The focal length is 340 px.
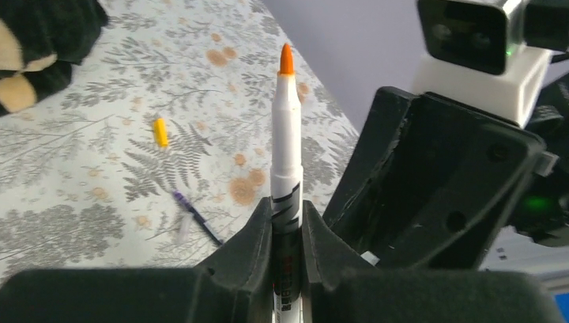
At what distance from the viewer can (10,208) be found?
0.348 m

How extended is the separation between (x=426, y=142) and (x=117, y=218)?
363mm

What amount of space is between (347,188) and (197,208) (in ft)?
1.108

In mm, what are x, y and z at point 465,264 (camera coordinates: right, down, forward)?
(85, 48, 156)

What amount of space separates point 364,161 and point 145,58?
474 mm

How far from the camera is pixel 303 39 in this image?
86.0cm

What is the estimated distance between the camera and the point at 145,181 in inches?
17.41

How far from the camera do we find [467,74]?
0.519 ft

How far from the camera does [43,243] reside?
0.350m

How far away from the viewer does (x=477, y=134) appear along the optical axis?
0.464 ft

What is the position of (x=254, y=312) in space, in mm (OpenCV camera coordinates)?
(-6, 30, 68)

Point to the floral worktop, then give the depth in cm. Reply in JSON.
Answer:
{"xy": [54, 222], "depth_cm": 36.4}

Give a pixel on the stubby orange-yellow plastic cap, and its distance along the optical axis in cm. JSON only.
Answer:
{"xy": [160, 132], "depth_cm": 48.1}

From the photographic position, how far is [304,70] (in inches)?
30.72

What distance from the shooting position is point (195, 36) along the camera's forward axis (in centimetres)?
62.5

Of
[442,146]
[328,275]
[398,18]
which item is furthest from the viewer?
[398,18]

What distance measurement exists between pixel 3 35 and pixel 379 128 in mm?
339

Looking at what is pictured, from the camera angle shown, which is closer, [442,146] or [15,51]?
[442,146]

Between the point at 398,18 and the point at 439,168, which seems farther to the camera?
the point at 398,18
